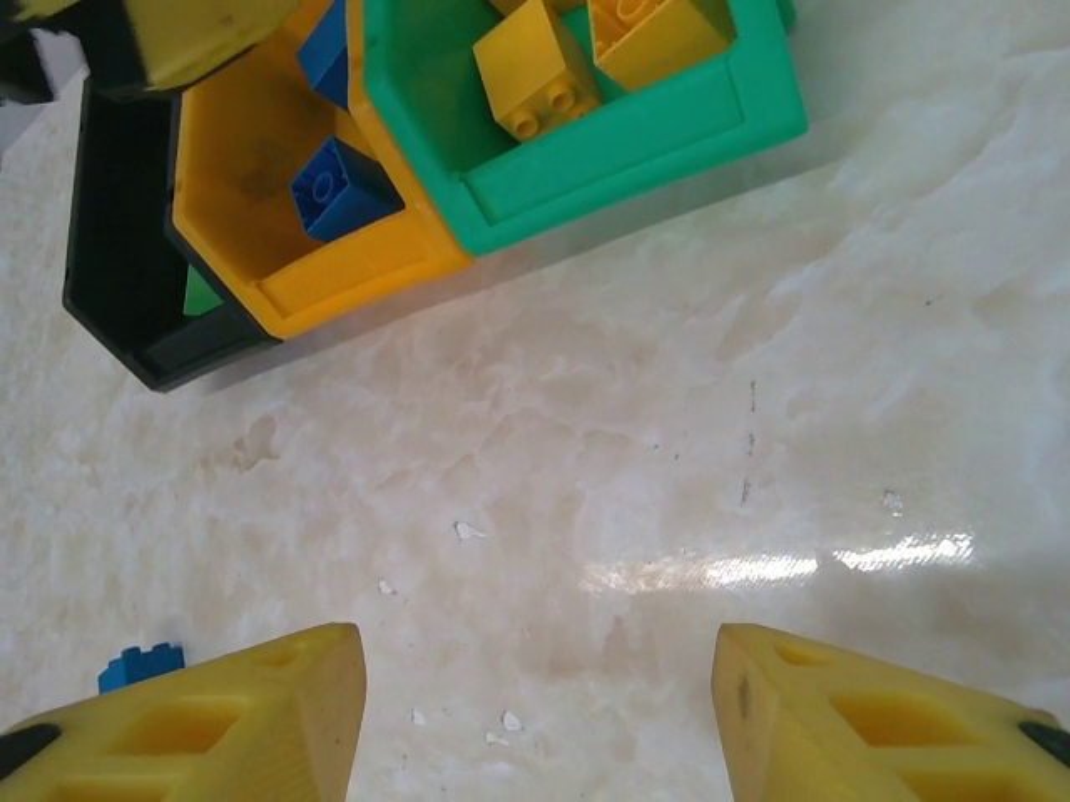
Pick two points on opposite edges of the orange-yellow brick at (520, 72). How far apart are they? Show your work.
Actual span: about 3.7 cm
Edge pixels: (485, 88), (579, 48)
Span in the image = sqrt((579 - 485)^2 + (88 - 48)^2) = 102 px
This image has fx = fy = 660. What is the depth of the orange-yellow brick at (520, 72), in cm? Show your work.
Depth = focal length * actual span / span in the image = 660 * 3.7 / 102 = 23.9 cm
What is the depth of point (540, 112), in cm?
23.6
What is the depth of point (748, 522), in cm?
20.0
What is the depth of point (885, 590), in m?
0.18
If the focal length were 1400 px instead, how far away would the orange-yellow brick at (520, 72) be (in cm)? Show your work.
Depth = focal length * actual span / span in the image = 1400 * 3.7 / 102 = 50.8 cm
